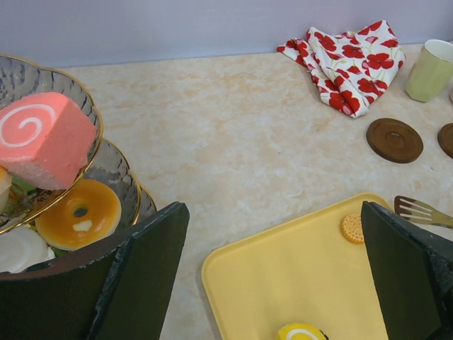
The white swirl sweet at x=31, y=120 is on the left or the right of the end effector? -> left
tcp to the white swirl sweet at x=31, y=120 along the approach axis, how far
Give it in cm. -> 6.6 cm
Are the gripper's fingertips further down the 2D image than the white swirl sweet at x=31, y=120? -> yes
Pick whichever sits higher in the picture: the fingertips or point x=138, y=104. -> point x=138, y=104
